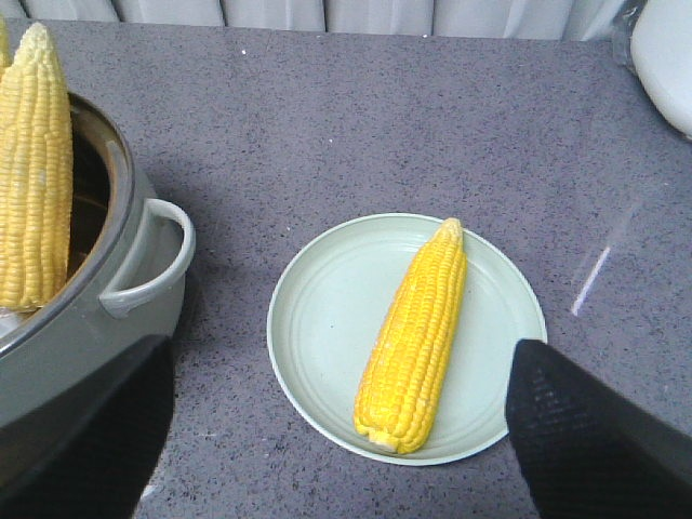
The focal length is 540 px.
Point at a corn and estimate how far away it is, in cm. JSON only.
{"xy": [400, 388], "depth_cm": 33.0}
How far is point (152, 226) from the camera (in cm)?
32.0
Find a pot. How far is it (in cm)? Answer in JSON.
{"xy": [70, 354], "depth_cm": 28.4}
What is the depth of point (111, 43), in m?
0.638
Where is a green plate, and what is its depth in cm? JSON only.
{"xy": [332, 296], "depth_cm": 41.4}
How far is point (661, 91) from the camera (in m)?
0.526
